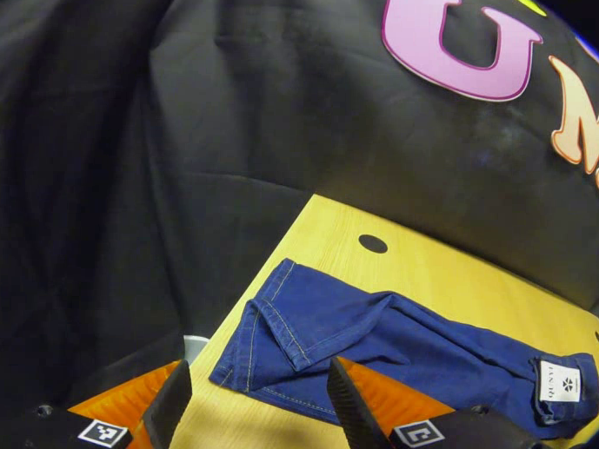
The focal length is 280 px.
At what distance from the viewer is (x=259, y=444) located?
0.447ft

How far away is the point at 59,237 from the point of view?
34.0cm

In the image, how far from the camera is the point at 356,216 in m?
0.550

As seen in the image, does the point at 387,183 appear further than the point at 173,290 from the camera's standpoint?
No

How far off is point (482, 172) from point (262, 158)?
0.438m

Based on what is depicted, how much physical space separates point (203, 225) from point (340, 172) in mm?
340

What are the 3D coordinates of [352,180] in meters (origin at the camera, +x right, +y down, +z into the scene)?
(0.106, -0.100, 0.538)

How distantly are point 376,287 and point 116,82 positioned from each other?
57.9 cm

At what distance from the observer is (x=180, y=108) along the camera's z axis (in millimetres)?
492

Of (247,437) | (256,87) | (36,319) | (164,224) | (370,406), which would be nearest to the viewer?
(370,406)

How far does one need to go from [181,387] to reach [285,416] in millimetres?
109

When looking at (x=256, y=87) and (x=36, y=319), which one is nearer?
(x=36, y=319)

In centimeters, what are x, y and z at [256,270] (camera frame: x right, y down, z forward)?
(-10.7, 13.2, 68.9)

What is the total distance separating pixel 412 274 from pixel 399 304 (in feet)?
0.458

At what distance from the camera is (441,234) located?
0.540m

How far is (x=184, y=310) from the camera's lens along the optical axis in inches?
30.87

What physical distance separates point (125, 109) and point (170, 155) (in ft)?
0.523

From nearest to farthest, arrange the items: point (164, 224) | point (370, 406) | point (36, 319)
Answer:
1. point (370, 406)
2. point (36, 319)
3. point (164, 224)

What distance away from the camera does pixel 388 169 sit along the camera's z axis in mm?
506

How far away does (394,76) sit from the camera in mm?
411

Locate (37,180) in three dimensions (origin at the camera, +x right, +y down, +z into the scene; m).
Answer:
(-0.378, -0.092, 0.270)

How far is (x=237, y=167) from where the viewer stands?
0.561 meters

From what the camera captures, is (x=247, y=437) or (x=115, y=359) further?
(x=115, y=359)
